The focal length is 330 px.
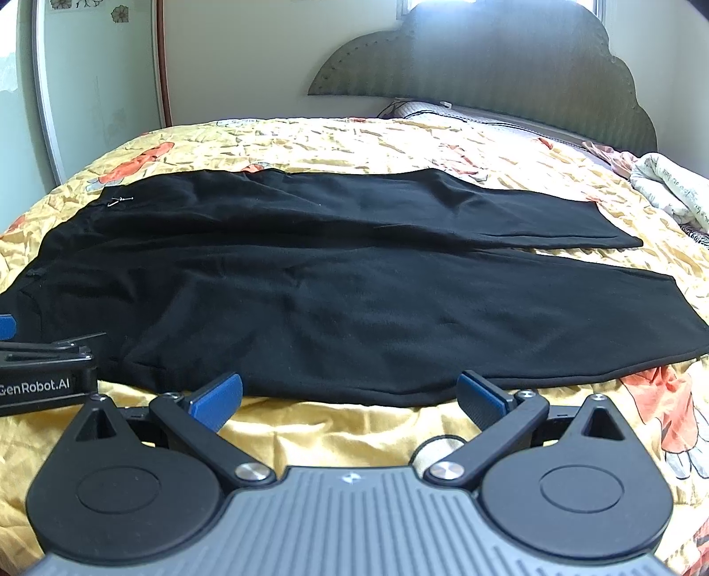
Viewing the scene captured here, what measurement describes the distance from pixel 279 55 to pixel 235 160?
1115 millimetres

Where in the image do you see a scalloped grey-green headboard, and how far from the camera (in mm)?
(488, 67), 1153 mm

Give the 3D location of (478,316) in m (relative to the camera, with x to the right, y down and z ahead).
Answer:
(0.091, 0.013, 0.232)

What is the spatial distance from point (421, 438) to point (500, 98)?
5.353ft

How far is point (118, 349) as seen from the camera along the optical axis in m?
0.185

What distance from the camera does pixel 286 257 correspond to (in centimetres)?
27.0

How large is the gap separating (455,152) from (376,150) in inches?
6.06

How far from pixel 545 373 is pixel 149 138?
894 mm

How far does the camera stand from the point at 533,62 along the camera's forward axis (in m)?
1.103

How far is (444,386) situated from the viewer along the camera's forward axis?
182 millimetres

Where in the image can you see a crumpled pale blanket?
(669,186)

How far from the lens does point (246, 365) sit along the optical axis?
0.619 feet

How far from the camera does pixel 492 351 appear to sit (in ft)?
0.676

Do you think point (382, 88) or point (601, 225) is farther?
point (382, 88)

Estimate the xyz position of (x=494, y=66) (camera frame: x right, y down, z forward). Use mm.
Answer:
(641, -1070, 1146)

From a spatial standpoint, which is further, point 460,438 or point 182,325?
point 182,325

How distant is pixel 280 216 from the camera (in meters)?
0.300

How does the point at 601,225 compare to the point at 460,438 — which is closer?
the point at 460,438

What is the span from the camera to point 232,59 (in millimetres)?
1148
